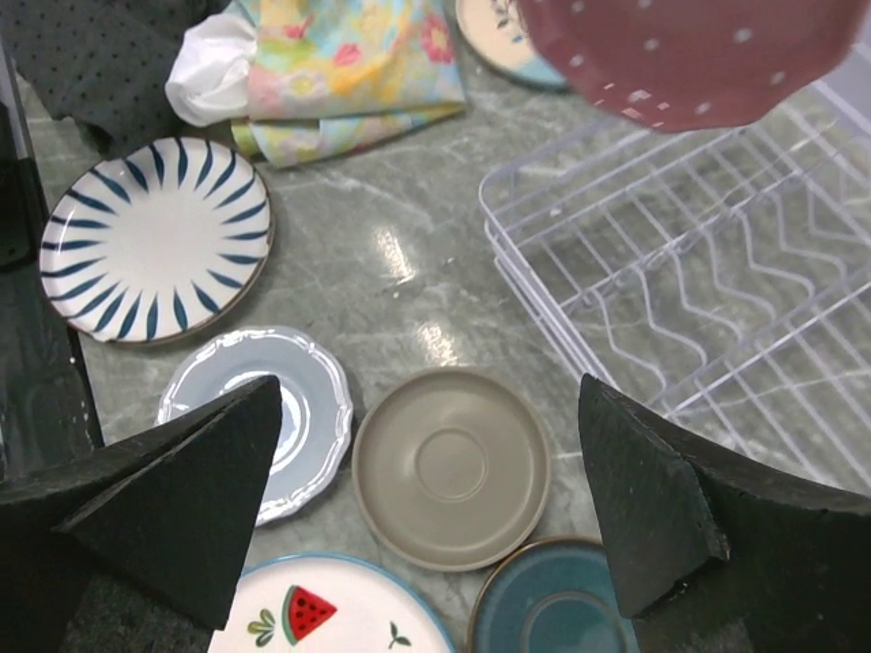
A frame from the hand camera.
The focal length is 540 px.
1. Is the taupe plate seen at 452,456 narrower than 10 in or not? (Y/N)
Y
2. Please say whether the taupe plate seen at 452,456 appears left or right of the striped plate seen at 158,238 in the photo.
right
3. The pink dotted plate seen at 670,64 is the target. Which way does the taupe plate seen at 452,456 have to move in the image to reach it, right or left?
right
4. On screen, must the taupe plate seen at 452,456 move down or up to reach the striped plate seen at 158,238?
up
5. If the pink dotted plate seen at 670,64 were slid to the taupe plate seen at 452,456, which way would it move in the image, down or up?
down
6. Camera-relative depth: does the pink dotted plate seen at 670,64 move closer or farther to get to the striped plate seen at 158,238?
farther
